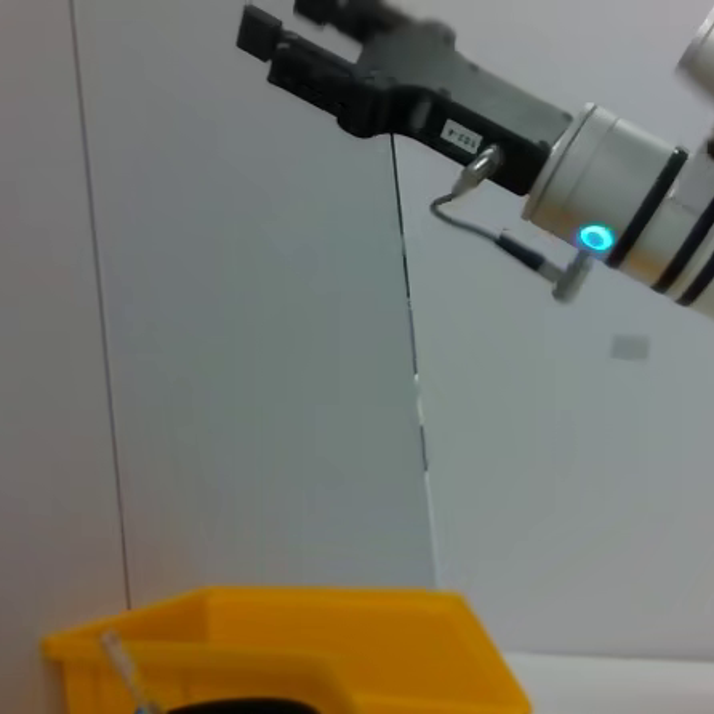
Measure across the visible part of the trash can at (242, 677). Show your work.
Real size: about 23.8 cm
Opposite edges: (63, 677), (513, 677)
Size in pixels = 513 - 63 = 450 px
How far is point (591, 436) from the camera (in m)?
0.84
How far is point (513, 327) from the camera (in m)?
0.87
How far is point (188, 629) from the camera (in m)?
0.61
